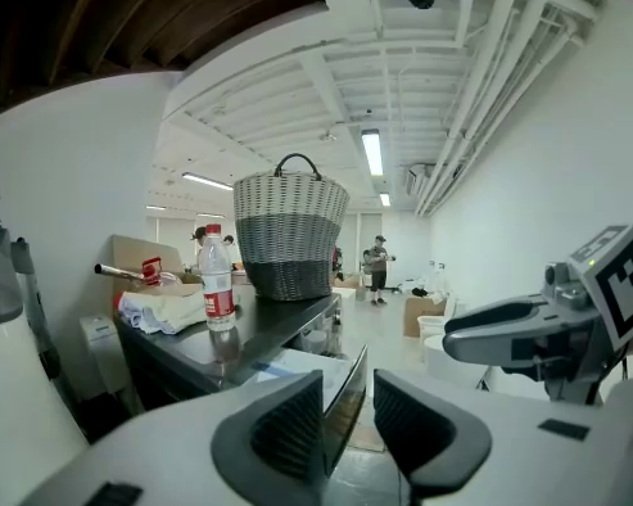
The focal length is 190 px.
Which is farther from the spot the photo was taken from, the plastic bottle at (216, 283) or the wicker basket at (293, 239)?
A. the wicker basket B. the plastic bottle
A.
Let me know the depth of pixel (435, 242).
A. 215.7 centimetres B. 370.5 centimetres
B.
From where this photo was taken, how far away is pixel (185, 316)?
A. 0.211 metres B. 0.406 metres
B.
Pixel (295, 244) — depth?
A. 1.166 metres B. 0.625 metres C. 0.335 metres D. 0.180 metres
B.
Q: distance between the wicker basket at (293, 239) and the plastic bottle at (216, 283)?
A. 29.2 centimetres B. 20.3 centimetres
A.
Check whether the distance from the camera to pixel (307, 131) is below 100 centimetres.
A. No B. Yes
A.
